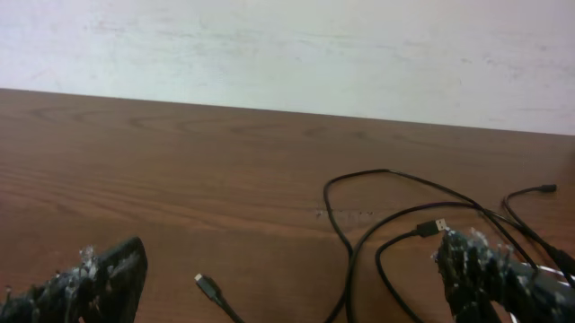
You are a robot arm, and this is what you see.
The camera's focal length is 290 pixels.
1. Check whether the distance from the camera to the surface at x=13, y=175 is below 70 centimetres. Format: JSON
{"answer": true}
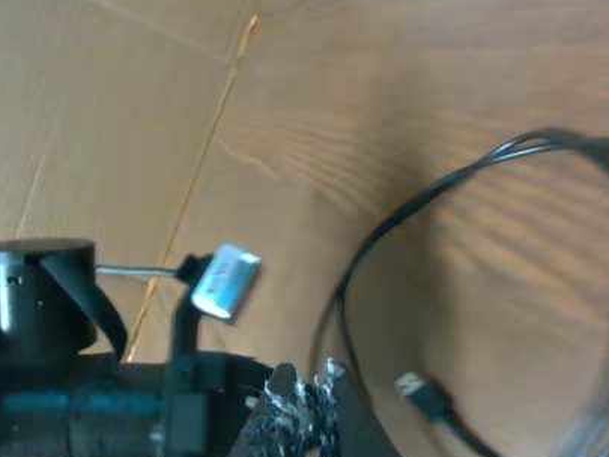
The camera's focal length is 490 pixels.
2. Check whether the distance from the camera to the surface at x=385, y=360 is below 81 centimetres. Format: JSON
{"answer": true}
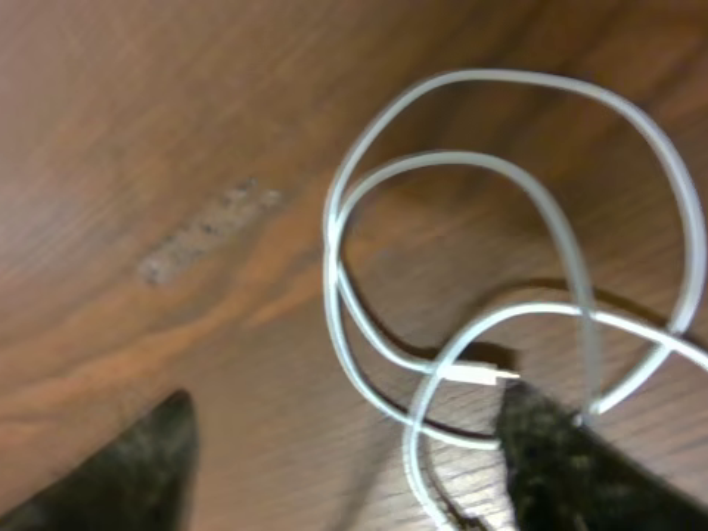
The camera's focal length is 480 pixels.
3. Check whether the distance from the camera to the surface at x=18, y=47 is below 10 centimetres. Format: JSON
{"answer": false}
